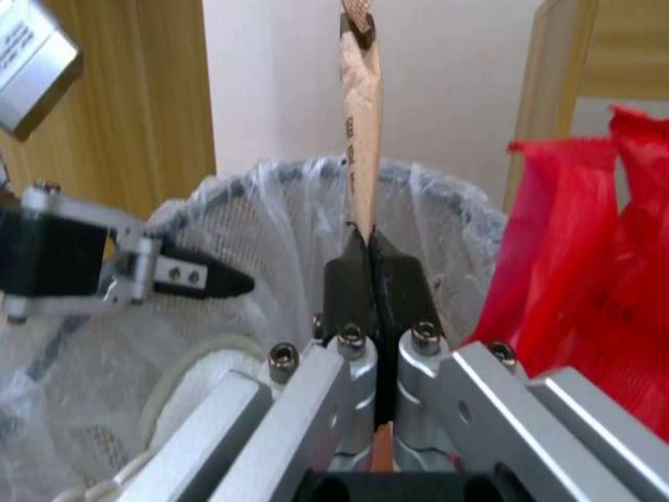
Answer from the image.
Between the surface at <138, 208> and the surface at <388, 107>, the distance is 56.6 centimetres.
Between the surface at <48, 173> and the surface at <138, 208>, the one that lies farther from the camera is the surface at <138, 208>.
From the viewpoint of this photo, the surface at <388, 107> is 82.0 centimetres away.
